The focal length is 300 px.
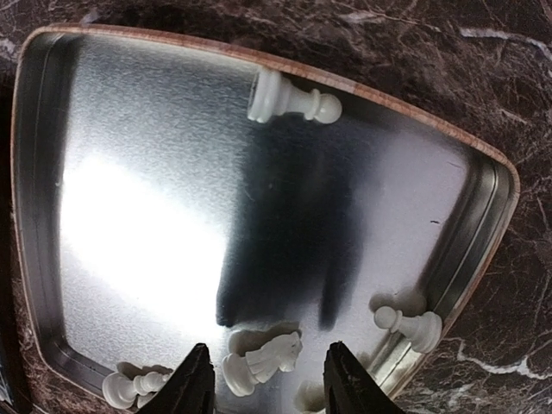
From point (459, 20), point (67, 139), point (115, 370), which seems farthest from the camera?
point (115, 370)

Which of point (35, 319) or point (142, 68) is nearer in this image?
point (142, 68)

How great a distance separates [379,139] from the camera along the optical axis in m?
0.083

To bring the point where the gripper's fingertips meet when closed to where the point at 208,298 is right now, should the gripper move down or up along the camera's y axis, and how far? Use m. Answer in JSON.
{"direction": "up", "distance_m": 0.018}

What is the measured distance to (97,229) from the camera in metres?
0.102

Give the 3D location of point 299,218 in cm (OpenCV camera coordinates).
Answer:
(1.0, 0.4, 9.3)

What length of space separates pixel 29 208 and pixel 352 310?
0.132 metres

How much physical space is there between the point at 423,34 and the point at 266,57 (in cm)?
5.1

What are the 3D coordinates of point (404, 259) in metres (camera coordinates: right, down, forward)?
(0.047, 0.018, 0.093)

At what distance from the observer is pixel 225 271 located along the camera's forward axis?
101 millimetres

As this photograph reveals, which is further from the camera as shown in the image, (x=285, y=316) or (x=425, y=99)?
(x=285, y=316)

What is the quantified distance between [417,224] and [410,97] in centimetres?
4.1

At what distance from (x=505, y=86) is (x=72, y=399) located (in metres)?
0.297

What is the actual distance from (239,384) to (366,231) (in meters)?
0.073

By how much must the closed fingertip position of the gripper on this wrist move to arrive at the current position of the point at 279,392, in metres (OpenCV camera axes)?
(0.005, 0.033, 0.024)

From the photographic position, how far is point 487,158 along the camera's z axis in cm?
7.8

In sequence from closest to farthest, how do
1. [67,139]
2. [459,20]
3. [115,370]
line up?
[459,20]
[67,139]
[115,370]

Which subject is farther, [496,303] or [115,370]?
[115,370]

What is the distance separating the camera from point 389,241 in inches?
3.62

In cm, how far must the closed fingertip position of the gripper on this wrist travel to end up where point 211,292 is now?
3.1

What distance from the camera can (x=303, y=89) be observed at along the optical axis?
2.85 inches

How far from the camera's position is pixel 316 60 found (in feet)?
0.256

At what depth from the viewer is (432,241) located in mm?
90

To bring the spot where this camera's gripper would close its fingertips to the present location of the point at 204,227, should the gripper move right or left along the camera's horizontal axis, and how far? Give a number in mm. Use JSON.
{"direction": "left", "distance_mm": 21}

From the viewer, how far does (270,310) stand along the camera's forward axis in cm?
10.4

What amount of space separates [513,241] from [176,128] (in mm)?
130

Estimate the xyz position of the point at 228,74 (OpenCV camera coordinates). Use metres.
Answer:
(-0.012, -0.040, 0.082)
